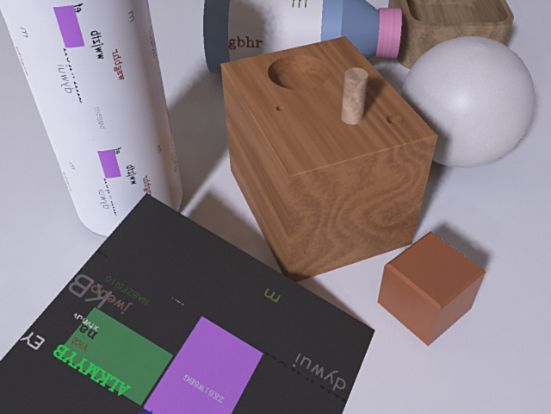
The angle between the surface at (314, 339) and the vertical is 70°.
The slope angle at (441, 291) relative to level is 0°.
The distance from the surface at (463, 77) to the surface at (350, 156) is 8.6 cm.
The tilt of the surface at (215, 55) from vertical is 7°.
